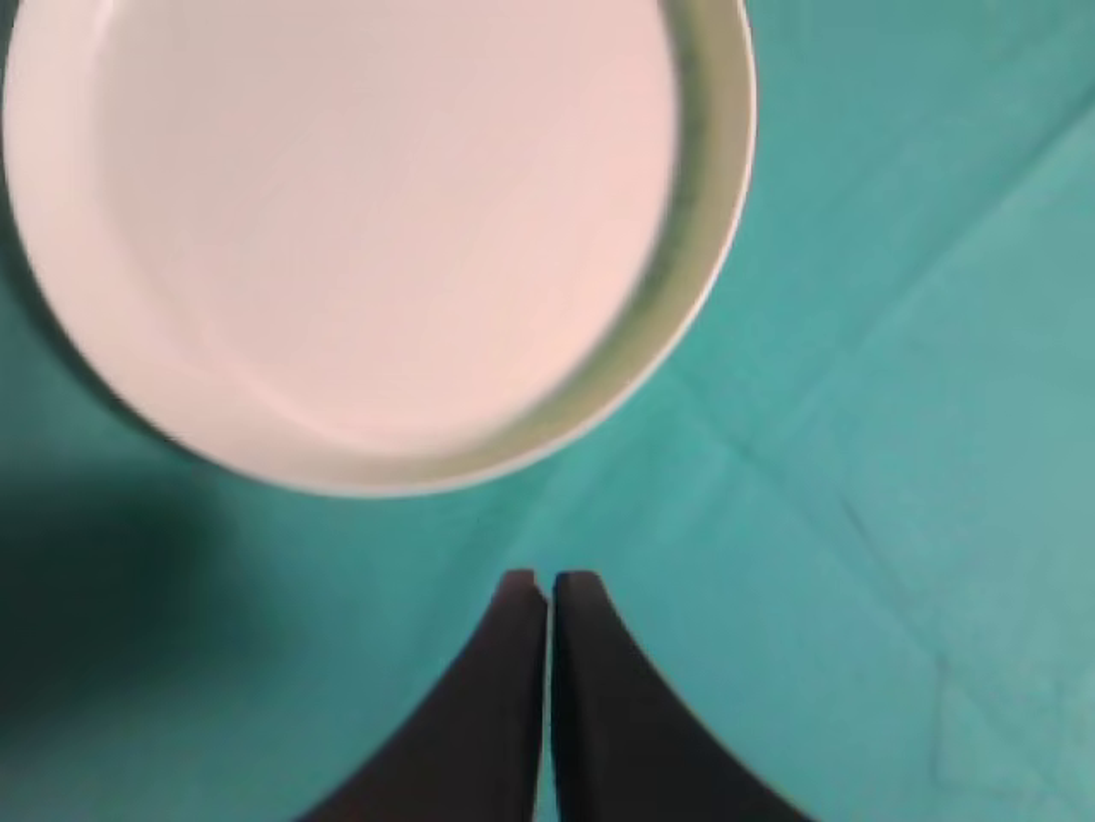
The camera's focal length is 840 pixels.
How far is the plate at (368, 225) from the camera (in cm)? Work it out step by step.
Actual size ≈ 18.2 cm
Edges: (24, 247), (728, 247)
Apparent size = 728 − 24 = 704 px
Depth = focal length × actual size ÷ apparent size = 840 × 18.2 ÷ 704 = 21.7 cm
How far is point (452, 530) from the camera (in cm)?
23.4
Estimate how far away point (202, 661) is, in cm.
23.1
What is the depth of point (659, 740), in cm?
7.5
